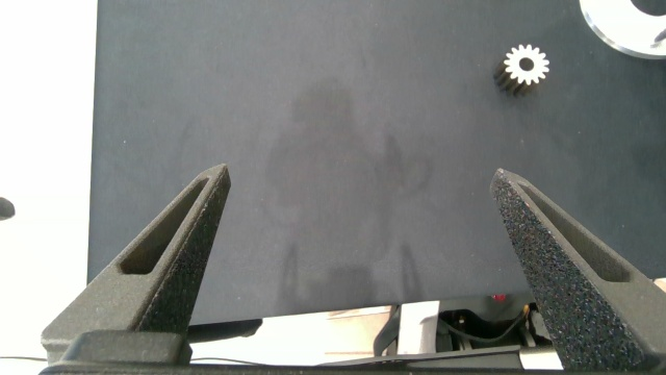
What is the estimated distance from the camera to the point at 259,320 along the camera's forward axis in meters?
0.324

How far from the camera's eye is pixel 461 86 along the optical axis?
1.146 ft

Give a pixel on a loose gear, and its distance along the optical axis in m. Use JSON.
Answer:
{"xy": [526, 66], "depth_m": 0.335}

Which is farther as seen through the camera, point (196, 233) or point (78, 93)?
point (78, 93)

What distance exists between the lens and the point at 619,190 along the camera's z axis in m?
0.325

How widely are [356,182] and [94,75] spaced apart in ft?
1.018

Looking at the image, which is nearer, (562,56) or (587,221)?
(587,221)

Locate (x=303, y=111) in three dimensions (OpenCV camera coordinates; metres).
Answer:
(-0.031, -0.078, 0.352)

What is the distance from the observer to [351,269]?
321 millimetres

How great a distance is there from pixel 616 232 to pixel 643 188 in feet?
0.174

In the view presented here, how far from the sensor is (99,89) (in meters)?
0.364

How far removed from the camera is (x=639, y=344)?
65 mm

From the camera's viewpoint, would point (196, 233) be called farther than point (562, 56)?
No

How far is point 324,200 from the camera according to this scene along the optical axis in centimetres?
33.5

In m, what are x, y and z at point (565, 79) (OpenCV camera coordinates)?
(0.241, -0.111, 0.346)

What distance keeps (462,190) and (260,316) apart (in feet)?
0.750

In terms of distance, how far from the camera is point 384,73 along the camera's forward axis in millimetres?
356

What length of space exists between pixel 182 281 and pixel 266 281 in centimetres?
24.9
